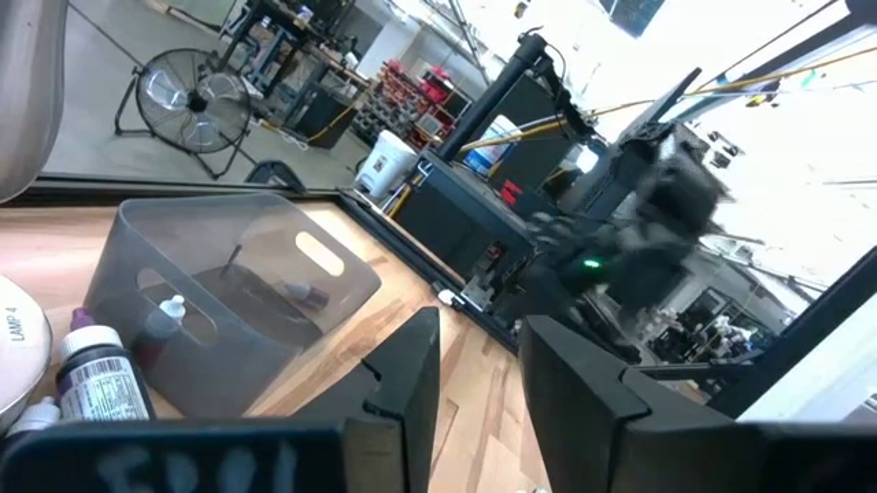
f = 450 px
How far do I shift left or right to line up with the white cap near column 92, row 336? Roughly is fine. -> Something like 8 in to the left.
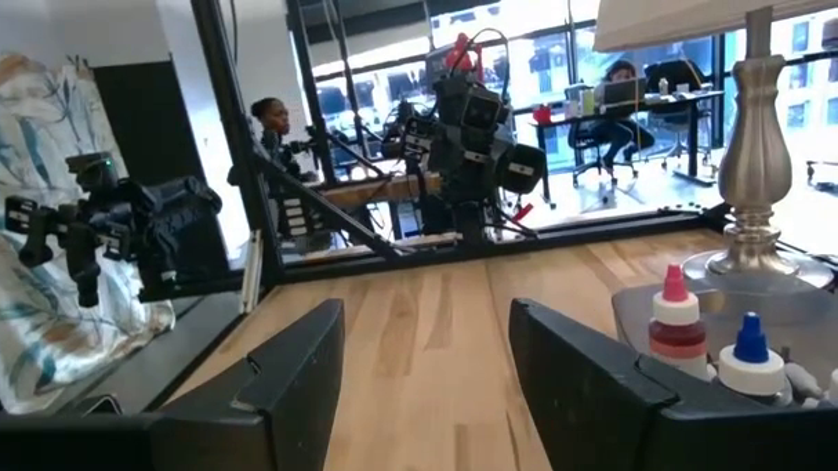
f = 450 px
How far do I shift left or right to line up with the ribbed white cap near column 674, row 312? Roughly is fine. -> Something like 7 in to the right.
